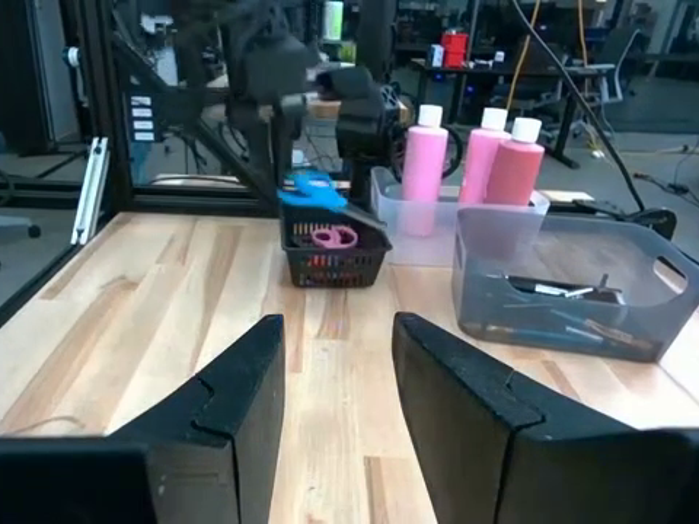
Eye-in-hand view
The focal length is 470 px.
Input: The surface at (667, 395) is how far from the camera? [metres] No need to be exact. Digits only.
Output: 0.41
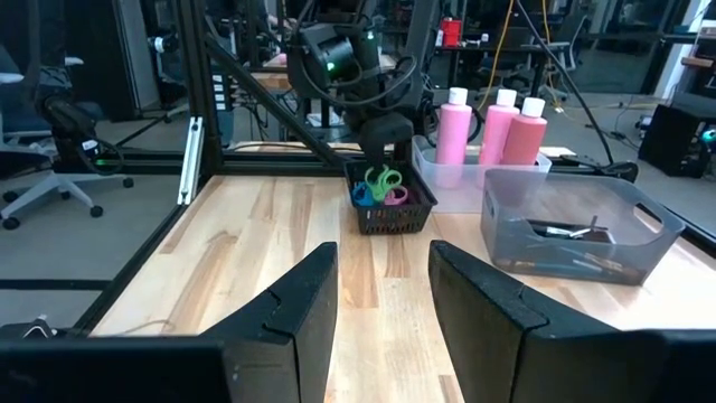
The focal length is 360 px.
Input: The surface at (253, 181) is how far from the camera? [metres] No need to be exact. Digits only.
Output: 0.64
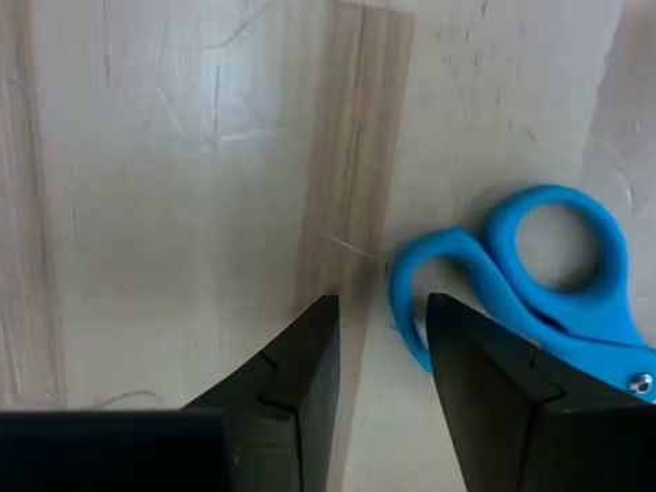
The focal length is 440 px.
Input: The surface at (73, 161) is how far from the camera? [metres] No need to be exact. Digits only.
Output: 0.10
